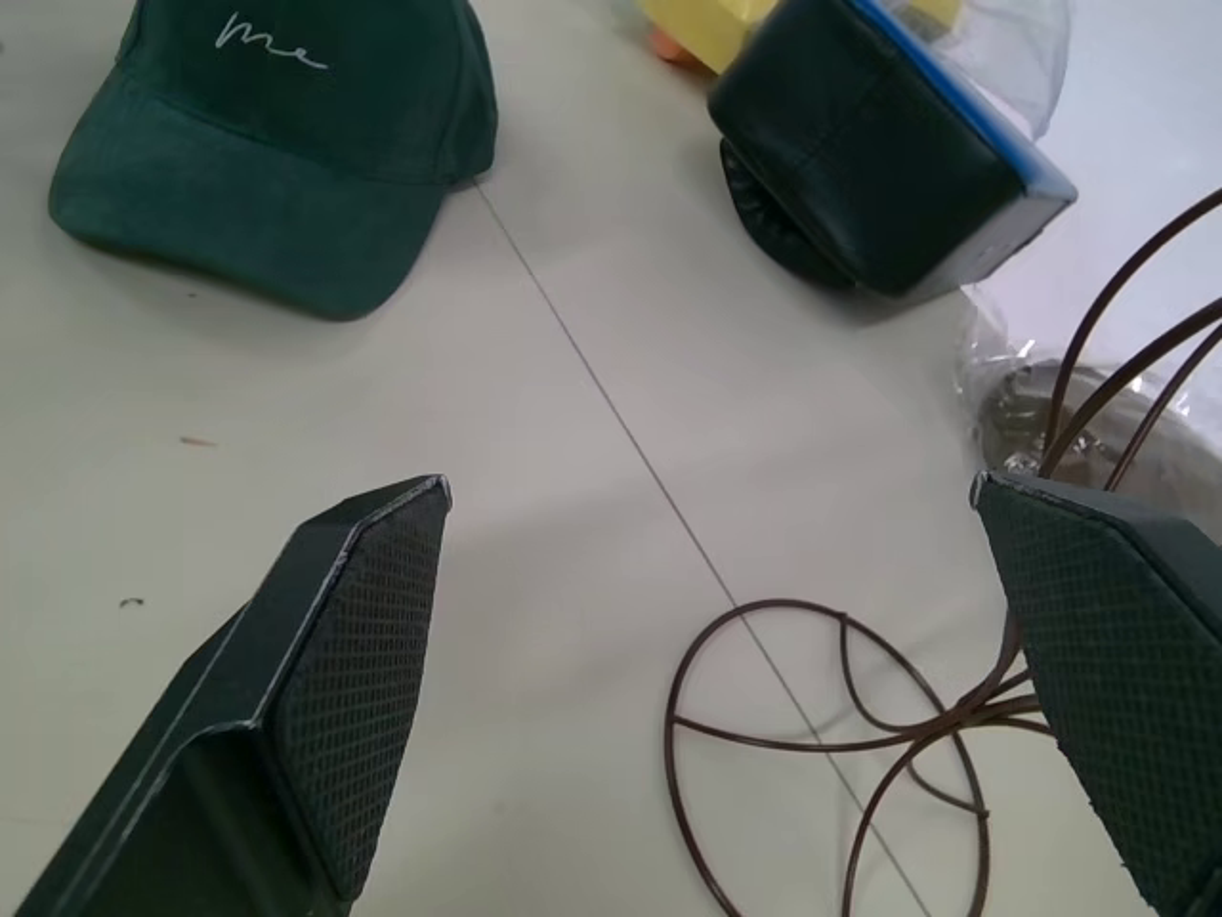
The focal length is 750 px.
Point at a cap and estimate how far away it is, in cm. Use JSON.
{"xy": [270, 144], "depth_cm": 33.5}
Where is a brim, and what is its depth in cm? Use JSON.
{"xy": [159, 182], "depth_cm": 31.3}
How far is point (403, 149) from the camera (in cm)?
37.3
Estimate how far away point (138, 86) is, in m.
0.325
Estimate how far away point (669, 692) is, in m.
0.321
